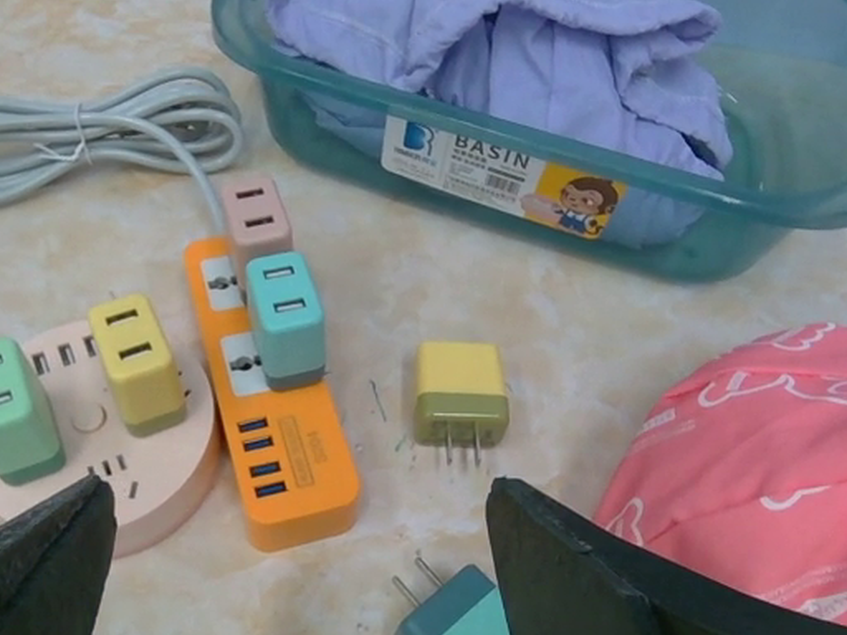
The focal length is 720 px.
Compared with the teal plug at (454,634), which side edge of the frame is the orange power strip closer to, left or right?
left
If sunlight bounced off a mirror at the yellow plug at (136,354) and landed on the teal plug at (454,634), which way in the frame would the reflected light travel, right or left?
right
Which way do you tap the orange power strip, right or left in this view, to close the gap between it and the yellow plug at (136,354)?
left
